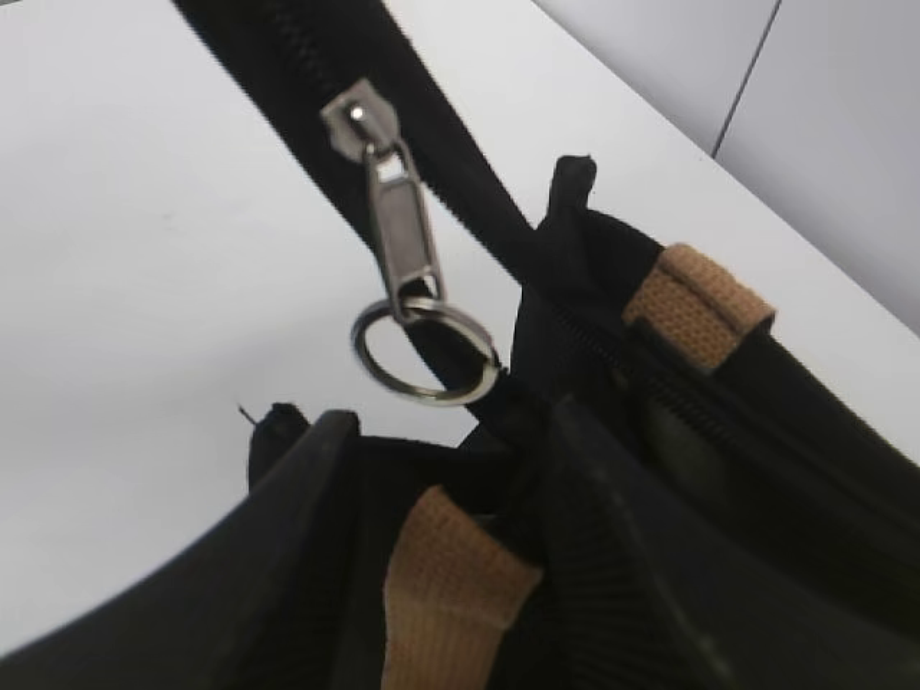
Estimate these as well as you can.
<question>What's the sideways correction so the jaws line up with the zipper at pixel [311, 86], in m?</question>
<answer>For the zipper at pixel [311, 86]: 0.018 m left.</answer>
